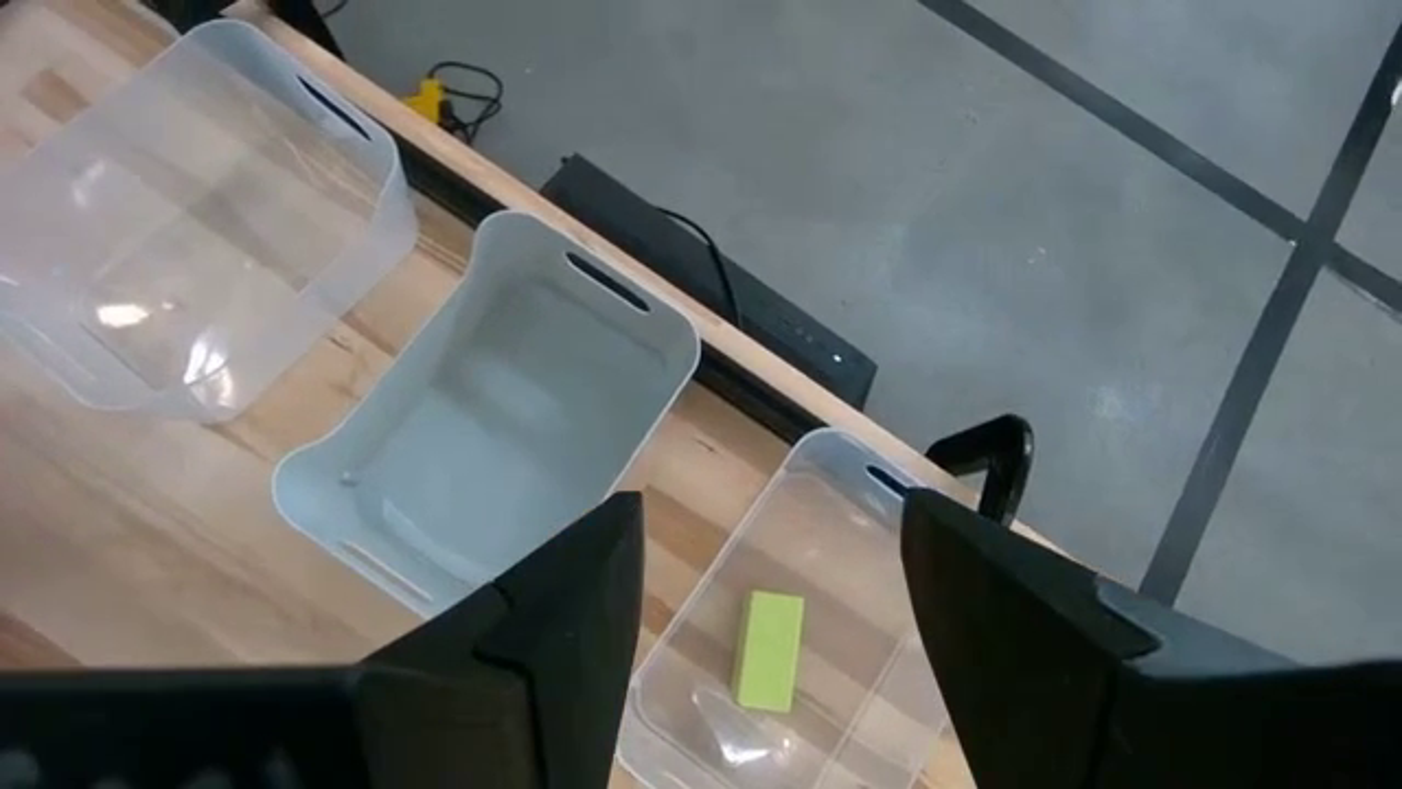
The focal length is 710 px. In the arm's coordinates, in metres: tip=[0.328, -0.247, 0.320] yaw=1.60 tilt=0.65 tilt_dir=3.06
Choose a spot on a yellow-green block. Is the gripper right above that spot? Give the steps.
Yellow-green block: at (772, 627)
Where the gripper would land: (683, 582)
Offset right in the picture ≈ 0.047 m
Offset up in the picture ≈ -0.024 m
Picture right, in the arm's axes = (cos(yaw), sin(yaw)) = (cos(1.60), sin(1.60)) = (-0.029, 1.000)
Picture up, in the arm's axes = (-sin(yaw), cos(yaw)) = (-1.000, -0.029)
Move = offset right · picture right + offset up · picture up = 0.047 · (-0.029, 1.000) + (-0.024) · (-1.000, -0.029) = (0.023, 0.048) m
Goal = tip + move = (0.328, -0.247) + (0.023, 0.048) = (0.351, -0.199) m
Length of the move = √(0.023² + 0.048²) = 0.053 m
Lined up (within 0.02 m)? 0.053 ≥ 0.02, so no
